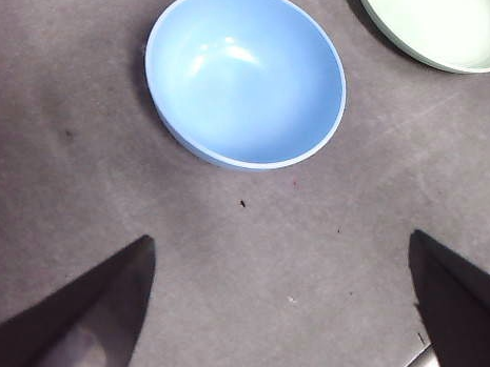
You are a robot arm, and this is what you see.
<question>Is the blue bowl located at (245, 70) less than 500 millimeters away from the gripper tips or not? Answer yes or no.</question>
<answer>Yes.</answer>
